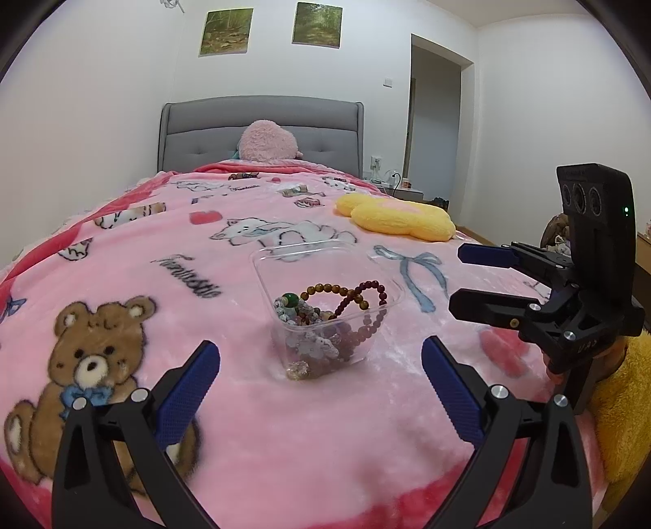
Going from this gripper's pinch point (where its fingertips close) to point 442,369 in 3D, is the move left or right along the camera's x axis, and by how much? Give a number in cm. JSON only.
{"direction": "right", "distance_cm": 4.5}

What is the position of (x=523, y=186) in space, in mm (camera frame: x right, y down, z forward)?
(1753, -765, 1557)

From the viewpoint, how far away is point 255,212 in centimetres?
60.2

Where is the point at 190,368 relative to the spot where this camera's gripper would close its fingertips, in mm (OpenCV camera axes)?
(-50, 1, -49)

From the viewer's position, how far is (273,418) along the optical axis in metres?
0.14

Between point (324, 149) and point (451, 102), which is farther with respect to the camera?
point (451, 102)

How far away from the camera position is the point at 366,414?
0.492 feet

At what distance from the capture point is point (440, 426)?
5.54 inches

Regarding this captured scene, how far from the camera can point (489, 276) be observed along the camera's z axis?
36.7 centimetres

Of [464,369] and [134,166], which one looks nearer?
[464,369]

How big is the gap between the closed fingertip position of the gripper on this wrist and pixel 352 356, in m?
0.07

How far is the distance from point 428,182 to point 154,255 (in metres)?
3.81

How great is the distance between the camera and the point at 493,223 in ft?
6.57

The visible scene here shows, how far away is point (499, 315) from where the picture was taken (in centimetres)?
11.0

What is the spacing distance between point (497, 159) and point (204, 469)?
2.73 m

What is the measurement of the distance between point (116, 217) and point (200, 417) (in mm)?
591

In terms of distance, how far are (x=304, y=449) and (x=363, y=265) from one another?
0.28 m

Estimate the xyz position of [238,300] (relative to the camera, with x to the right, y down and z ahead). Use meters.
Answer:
(-0.090, 0.029, 0.257)

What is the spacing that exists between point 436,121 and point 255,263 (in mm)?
3930

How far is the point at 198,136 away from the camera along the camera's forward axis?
1.44 metres

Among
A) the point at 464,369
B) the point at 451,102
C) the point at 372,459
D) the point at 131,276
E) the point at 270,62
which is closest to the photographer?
the point at 464,369

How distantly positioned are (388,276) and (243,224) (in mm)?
334

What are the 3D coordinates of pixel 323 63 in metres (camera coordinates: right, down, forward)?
(0.006, -1.687, 1.480)

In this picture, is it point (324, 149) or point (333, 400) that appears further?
point (324, 149)

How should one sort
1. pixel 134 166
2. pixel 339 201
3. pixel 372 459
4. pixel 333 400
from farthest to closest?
pixel 134 166 → pixel 339 201 → pixel 333 400 → pixel 372 459

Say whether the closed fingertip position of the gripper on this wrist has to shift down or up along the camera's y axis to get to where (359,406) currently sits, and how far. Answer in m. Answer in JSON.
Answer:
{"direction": "down", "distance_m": 0.058}

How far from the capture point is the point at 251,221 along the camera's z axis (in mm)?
537
